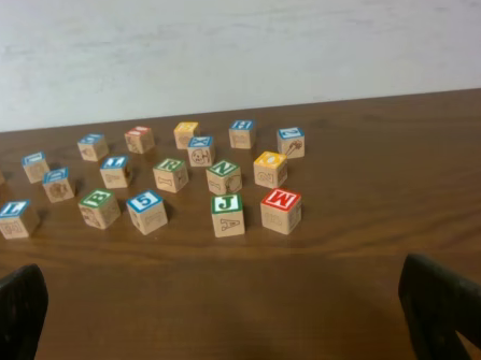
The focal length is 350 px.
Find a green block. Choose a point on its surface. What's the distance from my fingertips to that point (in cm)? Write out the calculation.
Where the fingertips would meet: at (214, 292), depth ≈ 9.5 cm
Green block: at (226, 203), depth ≈ 34.1 cm
Forward = object depth − fingertip depth = 34.1 − 9.5 = 24.6 cm
Right of the fingertips ≈ 1.1 cm
Down from the fingertips ≈ 0.3 cm
Distance = √(forward² + right² + down²) = √(24.6² + 1.1² + 0.3²) = 24.6 cm
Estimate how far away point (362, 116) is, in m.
0.528
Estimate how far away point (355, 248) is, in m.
0.312
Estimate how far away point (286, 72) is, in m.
0.573
